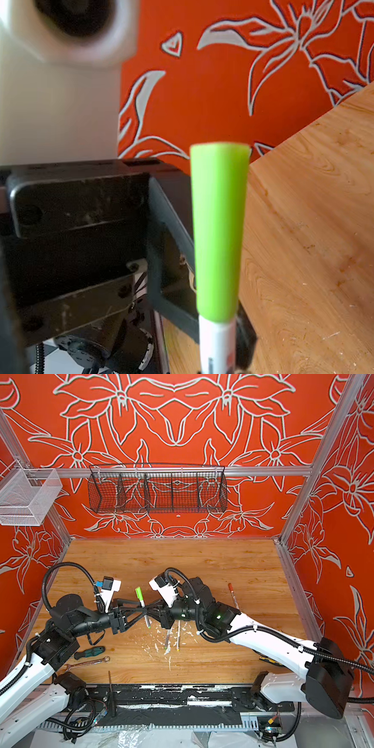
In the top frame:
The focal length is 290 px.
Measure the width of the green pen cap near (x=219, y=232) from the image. Approx. 0.011 m
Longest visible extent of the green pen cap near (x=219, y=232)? Approx. 0.039 m
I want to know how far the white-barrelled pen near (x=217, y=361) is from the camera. Approx. 0.078 m
